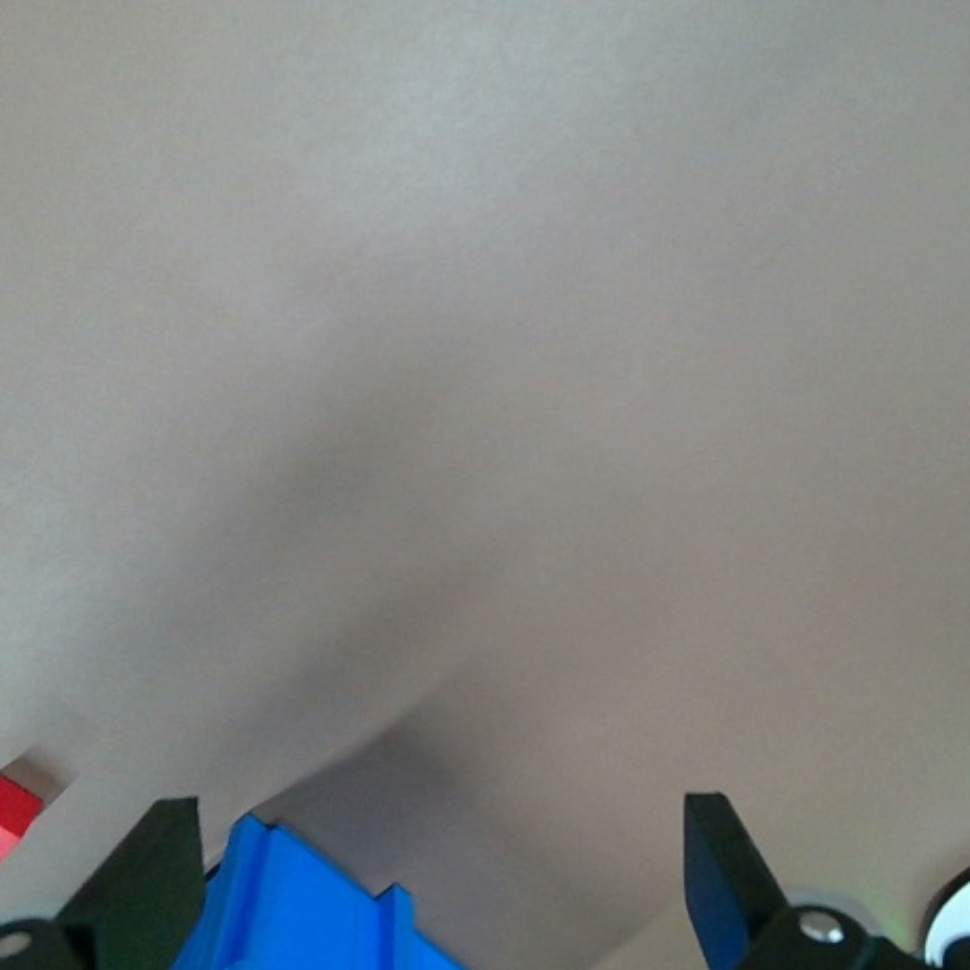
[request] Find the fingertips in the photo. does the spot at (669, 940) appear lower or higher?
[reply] Lower.
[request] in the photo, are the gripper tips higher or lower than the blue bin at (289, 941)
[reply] Higher.
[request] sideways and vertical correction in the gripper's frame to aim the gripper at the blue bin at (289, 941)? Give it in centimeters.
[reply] 10.7 cm left / 22.2 cm down.
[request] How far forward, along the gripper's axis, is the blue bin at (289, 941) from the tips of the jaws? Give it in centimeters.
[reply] 28.3 cm.
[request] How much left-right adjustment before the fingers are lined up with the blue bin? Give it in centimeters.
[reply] 10.7 cm left.
